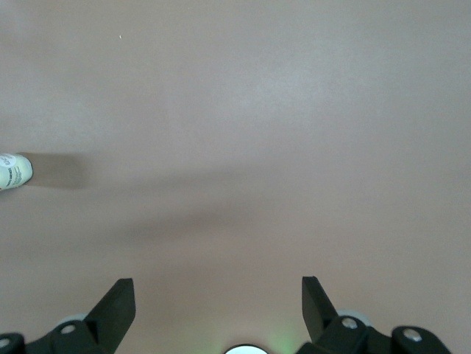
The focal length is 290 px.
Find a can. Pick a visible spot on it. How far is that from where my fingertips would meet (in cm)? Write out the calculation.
Where the fingertips would meet: pixel (218, 282), depth ≈ 16.4 cm
Can: pixel (15, 166), depth ≈ 58.5 cm
Forward = object depth - fingertip depth = 58.5 - 16.4 = 42.1 cm
Right of the fingertips ≈ -44.9 cm
Down from the fingertips ≈ -8.4 cm
Distance = √(forward² + right² + down²) = √(42.1² + (-44.9)² + (-8.4)²) = 62.1 cm
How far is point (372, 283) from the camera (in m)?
0.680
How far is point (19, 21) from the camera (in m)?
0.587
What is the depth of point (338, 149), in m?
0.621
